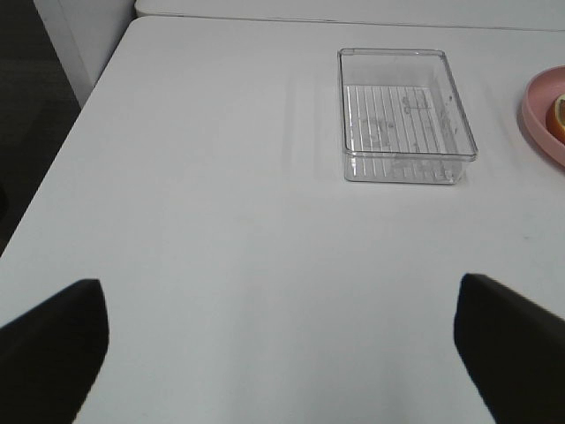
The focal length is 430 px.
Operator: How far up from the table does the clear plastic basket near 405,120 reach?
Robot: ~4.4 centimeters
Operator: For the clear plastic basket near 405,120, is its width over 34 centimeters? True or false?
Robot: false
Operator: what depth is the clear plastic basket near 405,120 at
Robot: ~54.2 centimeters
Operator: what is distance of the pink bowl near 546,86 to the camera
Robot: ~56.2 centimeters
